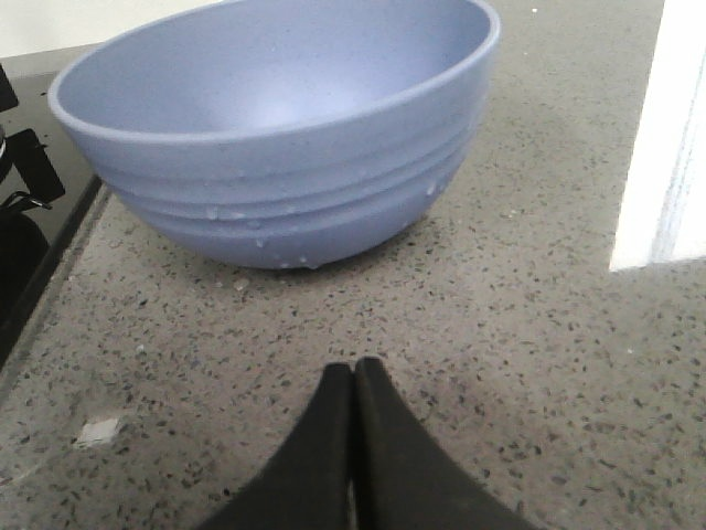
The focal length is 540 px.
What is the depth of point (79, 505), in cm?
13.9
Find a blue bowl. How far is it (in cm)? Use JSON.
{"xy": [278, 133], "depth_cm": 12.9}
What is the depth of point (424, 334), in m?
0.172
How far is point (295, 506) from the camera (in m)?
0.065
